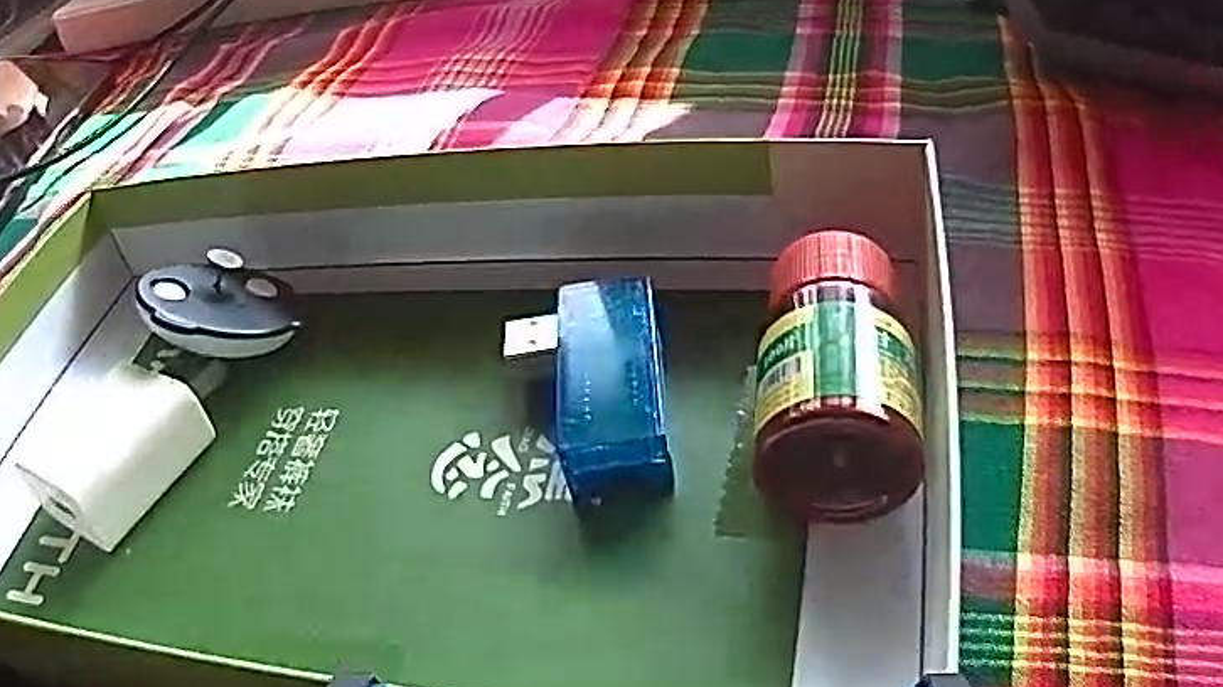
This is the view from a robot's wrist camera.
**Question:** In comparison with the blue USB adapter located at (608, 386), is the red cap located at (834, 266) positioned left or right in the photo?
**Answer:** Right.

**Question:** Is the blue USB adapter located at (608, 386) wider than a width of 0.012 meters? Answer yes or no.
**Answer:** Yes.

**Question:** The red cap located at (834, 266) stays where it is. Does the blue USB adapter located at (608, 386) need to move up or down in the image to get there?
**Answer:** Up.

